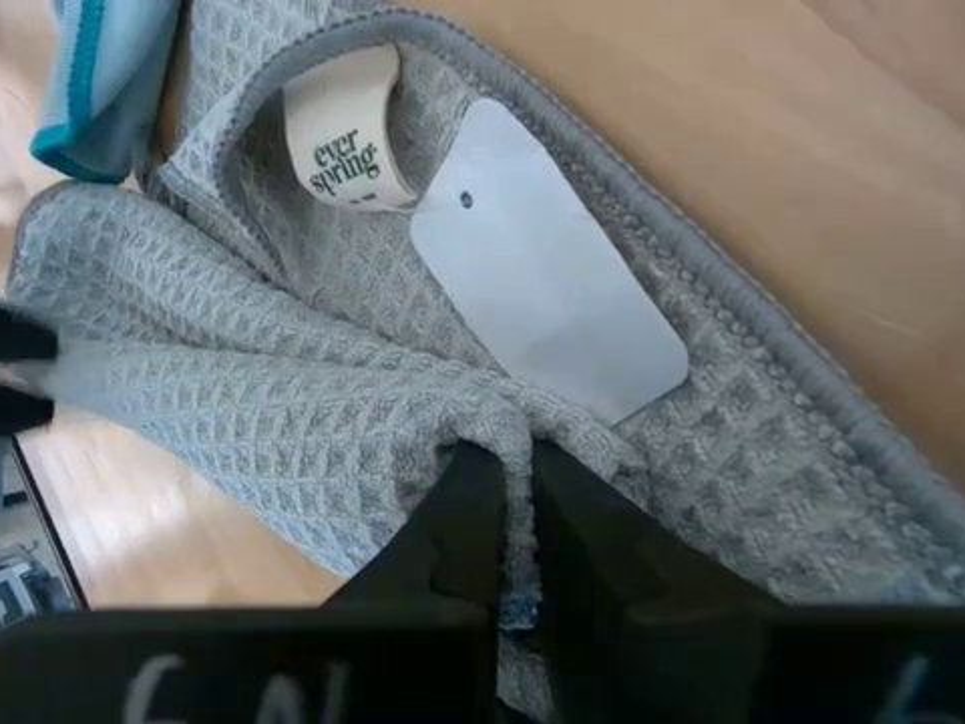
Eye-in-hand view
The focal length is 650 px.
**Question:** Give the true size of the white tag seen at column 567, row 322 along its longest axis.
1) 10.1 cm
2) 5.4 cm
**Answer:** 2) 5.4 cm

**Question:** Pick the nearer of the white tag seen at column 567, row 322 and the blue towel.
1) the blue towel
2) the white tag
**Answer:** 2) the white tag

